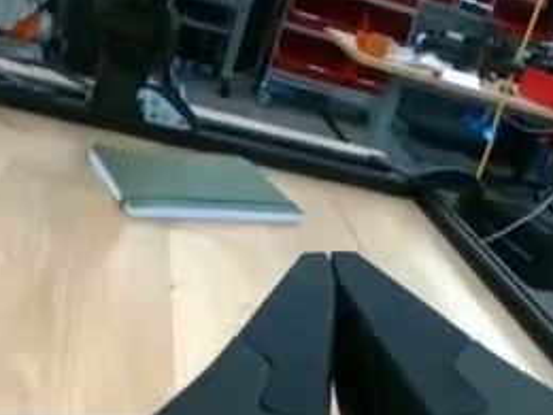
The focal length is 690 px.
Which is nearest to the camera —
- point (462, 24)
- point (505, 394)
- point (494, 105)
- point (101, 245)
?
point (505, 394)

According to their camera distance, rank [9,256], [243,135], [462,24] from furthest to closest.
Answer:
[462,24] > [243,135] > [9,256]

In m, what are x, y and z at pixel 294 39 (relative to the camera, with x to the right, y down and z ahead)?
(0.113, -1.089, 4.396)

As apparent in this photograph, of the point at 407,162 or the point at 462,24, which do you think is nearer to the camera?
the point at 407,162

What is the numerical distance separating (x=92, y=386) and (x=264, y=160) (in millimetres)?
439

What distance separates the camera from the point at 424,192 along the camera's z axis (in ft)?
2.63

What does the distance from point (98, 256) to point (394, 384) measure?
0.43 metres

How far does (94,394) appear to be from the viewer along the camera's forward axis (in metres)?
0.35

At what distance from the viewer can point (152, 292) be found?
0.46 meters

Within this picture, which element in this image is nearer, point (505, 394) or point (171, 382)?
point (505, 394)

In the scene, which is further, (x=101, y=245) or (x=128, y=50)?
(x=128, y=50)

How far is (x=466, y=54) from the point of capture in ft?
9.16

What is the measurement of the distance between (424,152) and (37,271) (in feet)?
10.16

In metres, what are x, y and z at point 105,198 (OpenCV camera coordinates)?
(-0.141, -0.008, 0.562)

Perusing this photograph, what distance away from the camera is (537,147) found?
412.2cm

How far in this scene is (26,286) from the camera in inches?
16.47

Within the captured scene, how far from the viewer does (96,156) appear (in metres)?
0.62

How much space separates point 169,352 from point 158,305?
0.158ft

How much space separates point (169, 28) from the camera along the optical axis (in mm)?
701

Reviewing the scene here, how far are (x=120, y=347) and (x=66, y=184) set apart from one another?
215 millimetres

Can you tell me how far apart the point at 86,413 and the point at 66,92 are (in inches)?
18.38

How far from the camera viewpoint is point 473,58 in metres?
2.80

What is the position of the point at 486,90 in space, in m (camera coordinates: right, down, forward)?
(0.791, -0.445, 2.604)
